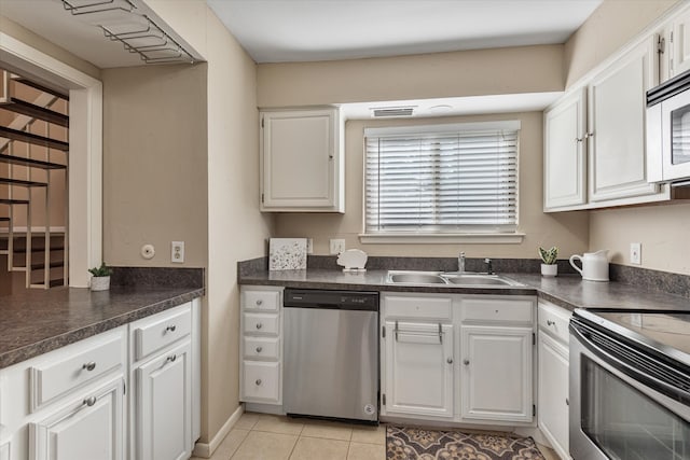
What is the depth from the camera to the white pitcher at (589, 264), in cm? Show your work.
Edges: (569, 262), (609, 262)
Real size parallel to the image plane ≈ 25.0 cm
Size in pixels = 609 - 569 = 40 px
Focal length ≈ 360 px
Distance = focal length × real size / size in pixels = 360 × 25.0 / 40 = 225.0 cm
